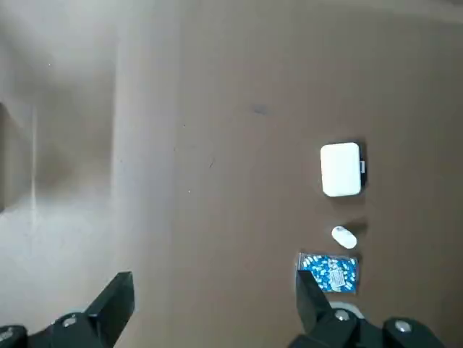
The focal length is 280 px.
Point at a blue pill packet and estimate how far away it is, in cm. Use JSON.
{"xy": [335, 273], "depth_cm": 62.3}
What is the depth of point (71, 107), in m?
0.580
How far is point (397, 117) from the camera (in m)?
0.600
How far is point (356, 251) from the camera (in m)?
0.630
